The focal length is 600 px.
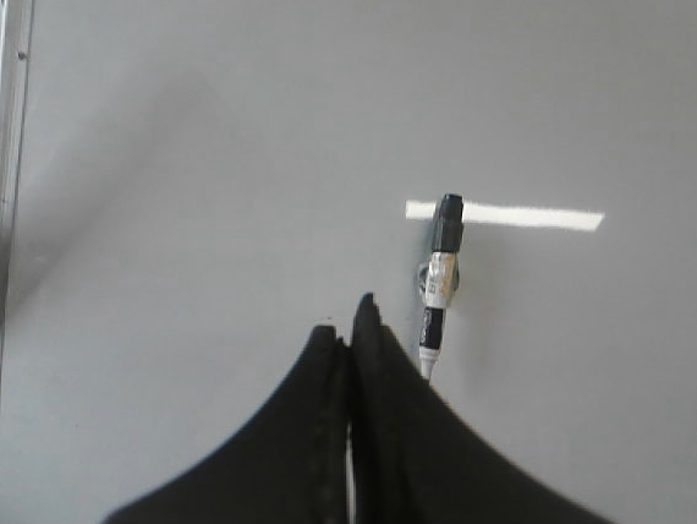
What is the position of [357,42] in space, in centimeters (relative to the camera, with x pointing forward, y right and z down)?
(43.1, 0.7, -16.0)

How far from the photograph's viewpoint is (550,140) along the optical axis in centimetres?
42.8

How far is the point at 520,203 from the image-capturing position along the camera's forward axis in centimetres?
42.9

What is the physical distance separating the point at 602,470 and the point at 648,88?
0.895ft

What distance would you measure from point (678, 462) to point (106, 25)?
0.51m

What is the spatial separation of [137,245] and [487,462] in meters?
0.40

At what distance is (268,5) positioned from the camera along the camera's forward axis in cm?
43.3

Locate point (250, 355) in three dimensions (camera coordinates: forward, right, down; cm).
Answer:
(43.8, -7.1, 6.7)

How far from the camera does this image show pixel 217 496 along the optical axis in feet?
0.20

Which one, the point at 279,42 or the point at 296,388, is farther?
the point at 279,42

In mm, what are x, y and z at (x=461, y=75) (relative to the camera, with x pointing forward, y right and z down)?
(429, 82, -135)

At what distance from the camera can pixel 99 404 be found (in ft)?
1.45

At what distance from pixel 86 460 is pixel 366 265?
245 millimetres

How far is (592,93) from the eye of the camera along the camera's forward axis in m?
0.43

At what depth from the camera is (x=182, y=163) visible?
437 mm

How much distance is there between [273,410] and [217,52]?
396 mm

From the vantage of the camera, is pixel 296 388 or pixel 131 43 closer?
pixel 296 388

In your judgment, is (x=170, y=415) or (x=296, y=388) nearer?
(x=296, y=388)

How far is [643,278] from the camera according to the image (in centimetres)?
42.8

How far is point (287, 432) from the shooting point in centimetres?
8.1

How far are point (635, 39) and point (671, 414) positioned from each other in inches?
10.51
